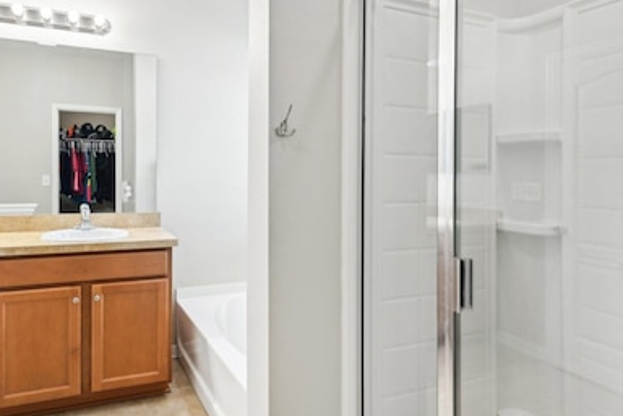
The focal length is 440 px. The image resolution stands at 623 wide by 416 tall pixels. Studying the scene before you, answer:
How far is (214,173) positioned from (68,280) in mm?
1251

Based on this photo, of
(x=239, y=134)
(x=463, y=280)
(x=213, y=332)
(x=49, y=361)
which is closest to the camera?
(x=463, y=280)

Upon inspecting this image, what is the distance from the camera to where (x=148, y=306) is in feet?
7.52

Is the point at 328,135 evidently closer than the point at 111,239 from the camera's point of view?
Yes

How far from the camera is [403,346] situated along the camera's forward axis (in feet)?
4.89

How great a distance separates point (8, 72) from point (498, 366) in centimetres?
278

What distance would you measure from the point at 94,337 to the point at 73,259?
1.38 ft

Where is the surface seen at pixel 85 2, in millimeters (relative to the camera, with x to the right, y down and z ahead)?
(-1425, -1294, 2497)

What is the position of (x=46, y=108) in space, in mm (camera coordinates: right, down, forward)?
(-1619, -606, 2419)

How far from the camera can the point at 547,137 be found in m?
1.34

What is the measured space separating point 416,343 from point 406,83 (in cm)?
81

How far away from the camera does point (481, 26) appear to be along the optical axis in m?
1.32

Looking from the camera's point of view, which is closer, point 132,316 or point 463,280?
point 463,280

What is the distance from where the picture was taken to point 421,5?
4.38 feet

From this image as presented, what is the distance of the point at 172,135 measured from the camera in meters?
2.85

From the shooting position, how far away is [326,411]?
4.93 ft

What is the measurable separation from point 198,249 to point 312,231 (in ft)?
5.76

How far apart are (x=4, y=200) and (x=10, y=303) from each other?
28.9 inches

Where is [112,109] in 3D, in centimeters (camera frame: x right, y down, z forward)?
(-128, -63, 262)

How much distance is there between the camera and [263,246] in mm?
1385

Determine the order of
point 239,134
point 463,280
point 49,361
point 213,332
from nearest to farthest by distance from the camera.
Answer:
point 463,280, point 49,361, point 213,332, point 239,134

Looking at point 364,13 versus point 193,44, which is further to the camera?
point 193,44

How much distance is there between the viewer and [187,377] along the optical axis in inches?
105
